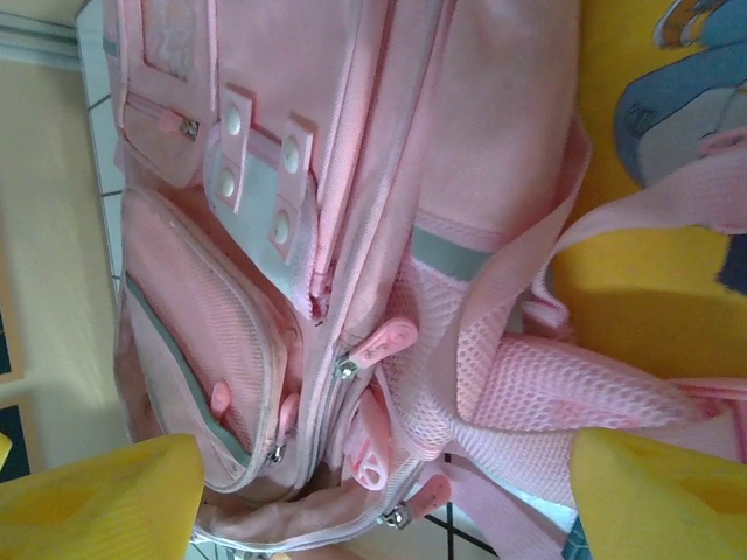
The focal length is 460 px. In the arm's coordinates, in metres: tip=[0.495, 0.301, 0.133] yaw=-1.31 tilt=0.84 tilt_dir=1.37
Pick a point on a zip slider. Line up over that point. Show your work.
Zip slider: at (395, 335)
Where the gripper would land: (545, 371)
Error right in the picture ≈ -0.055 m
Error up in the picture ≈ 0.004 m
Picture right, in the arm's axes = (cos(yaw), sin(yaw)) = (cos(-1.31), sin(-1.31)) = (0.258, -0.966)
Picture up, in the arm's axes = (-sin(yaw), cos(yaw)) = (0.966, 0.258)
Move = error right · picture right + error up · picture up = -0.055 · (0.258, -0.966) + 0.004 · (0.966, 0.258) = (-0.010, 0.054) m
New position = tip + move = (0.495, 0.301) + (-0.010, 0.054) = (0.485, 0.355) m
Length of the move = √((-0.010)² + 0.054²) = 0.055 m
Lined up to begin with (within 0.02 m)? 0.055 ≥ 0.02, so no
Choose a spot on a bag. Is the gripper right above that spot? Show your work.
Bag: at (320, 294)
Where the gripper would land: (545, 371)
Error right in the picture ≈ -0.089 m
Error up in the picture ≈ 0.017 m
Picture right, in the arm's axes = (cos(yaw), sin(yaw)) = (cos(-1.31), sin(-1.31)) = (0.258, -0.966)
Picture up, in the arm's axes = (-sin(yaw), cos(yaw)) = (0.966, 0.258)
Move = error right · picture right + error up · picture up = -0.089 · (0.258, -0.966) + 0.017 · (0.966, 0.258) = (-0.007, 0.090) m
New position = tip + move = (0.495, 0.301) + (-0.007, 0.090) = (0.488, 0.391) m
Length of the move = √((-0.007)² + 0.090²) = 0.090 m
Lined up (within 0.02 m)? 0.090 ≥ 0.02, so no
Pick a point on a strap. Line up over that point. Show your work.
Strap: at (704, 193)
Where the gripper would land: (545, 371)
Error right in the picture ≈ 0.038 m
Error up in the picture ≈ 0.052 m
Picture right, in the arm's axes = (cos(yaw), sin(yaw)) = (cos(-1.31), sin(-1.31)) = (0.258, -0.966)
Picture up, in the arm's axes = (-sin(yaw), cos(yaw)) = (0.966, 0.258)
Move = error right · picture right + error up · picture up = 0.038 · (0.258, -0.966) + 0.052 · (0.966, 0.258) = (0.060, -0.023) m
New position = tip + move = (0.495, 0.301) + (0.060, -0.023) = (0.555, 0.278) m
Length of the move = √(0.060² + (-0.023)²) = 0.064 m
Lined up to begin with (within 0.02 m)? 0.064 ≥ 0.02, so no
